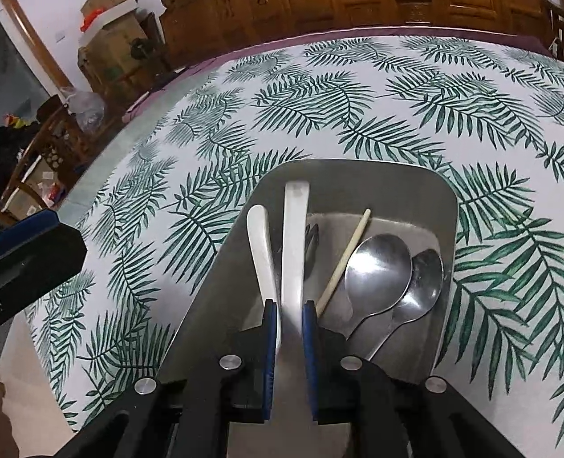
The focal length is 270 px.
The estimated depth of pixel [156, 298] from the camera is 23 cm.
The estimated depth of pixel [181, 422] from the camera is 5 cm.
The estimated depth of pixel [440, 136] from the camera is 22 cm.
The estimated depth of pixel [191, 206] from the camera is 29 cm.
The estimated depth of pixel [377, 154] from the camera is 24 cm.
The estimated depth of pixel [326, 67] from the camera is 41 cm.
